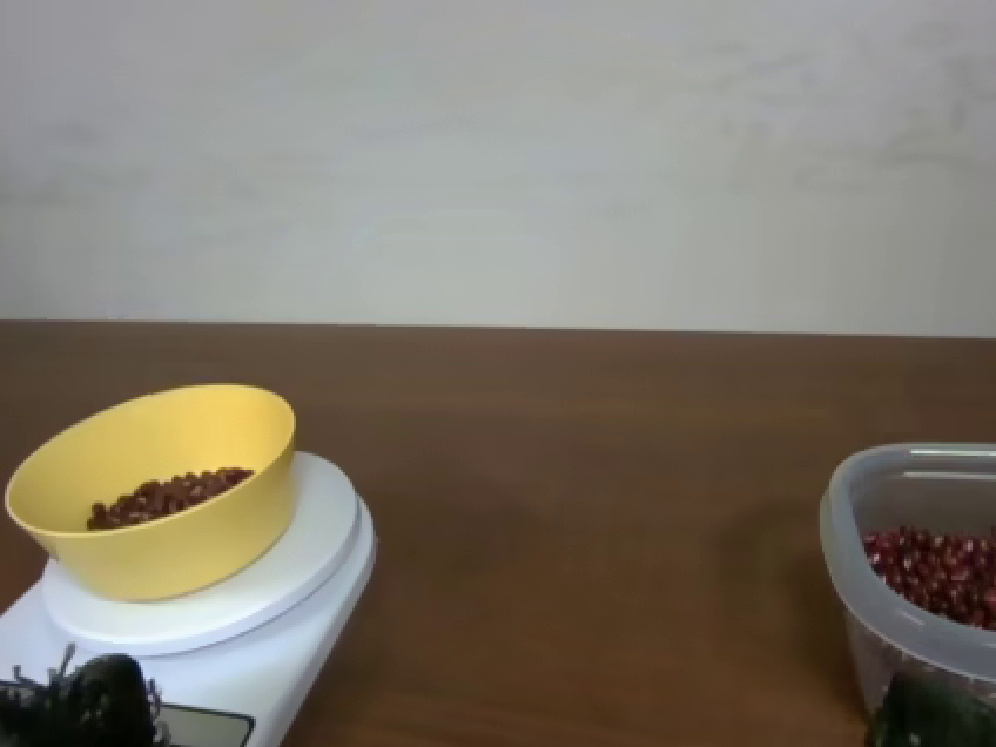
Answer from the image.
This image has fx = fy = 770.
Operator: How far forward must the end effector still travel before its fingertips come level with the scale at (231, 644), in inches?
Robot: 6.8 inches forward.
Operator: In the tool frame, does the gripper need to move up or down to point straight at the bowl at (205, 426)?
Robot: To aim directly at the bowl at (205, 426), the end effector must shift, in its own frame, down.
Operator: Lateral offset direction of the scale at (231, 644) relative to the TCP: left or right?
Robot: Looks like left.
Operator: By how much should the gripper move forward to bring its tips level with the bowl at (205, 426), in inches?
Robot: Roughly 10.8 inches ahead of the tips.
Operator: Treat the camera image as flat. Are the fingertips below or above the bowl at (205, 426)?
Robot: The fingertips appear below the bowl at (205, 426) in the camera image.
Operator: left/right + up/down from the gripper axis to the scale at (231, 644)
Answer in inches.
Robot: It's 4.7 inches left and 5.5 inches down in the gripper's frame.
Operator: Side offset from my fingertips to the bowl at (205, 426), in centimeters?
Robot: Looks like 16.0 centimeters left.
